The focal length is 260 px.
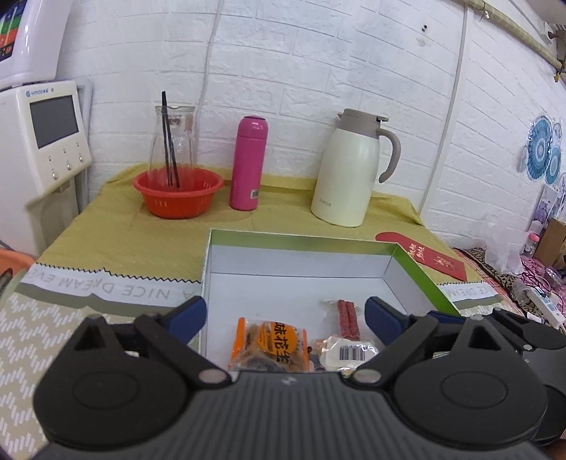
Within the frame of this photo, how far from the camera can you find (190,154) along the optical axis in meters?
0.476

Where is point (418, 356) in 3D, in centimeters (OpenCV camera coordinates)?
(4.2, 4.0, 7.3)

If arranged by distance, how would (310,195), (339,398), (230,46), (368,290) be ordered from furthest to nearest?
(310,195)
(230,46)
(368,290)
(339,398)

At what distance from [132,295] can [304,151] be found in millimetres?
504

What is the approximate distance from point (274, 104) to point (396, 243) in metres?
0.411

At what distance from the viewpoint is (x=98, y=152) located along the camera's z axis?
508 millimetres

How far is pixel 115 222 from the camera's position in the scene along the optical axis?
41.1 centimetres

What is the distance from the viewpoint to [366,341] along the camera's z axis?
0.257m

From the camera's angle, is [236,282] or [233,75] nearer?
[236,282]

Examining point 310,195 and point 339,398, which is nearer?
point 339,398

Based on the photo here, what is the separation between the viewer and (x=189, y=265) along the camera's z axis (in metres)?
0.359

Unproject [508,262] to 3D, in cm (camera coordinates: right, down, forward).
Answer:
(82.5, 10.1, 74.3)

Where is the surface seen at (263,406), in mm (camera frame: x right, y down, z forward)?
(-6, 38, 49)

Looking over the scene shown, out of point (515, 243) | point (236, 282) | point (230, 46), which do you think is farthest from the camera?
point (515, 243)

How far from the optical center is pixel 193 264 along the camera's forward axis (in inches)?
14.30

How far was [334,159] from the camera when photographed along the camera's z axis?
0.556m

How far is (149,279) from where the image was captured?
31.3 centimetres

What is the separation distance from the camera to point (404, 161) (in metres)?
0.689

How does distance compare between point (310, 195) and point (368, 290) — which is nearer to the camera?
point (368, 290)

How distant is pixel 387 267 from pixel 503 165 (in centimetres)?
83.1

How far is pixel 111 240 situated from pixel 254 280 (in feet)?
0.830

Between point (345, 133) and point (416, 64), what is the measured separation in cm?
33.6

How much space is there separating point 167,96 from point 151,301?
467mm
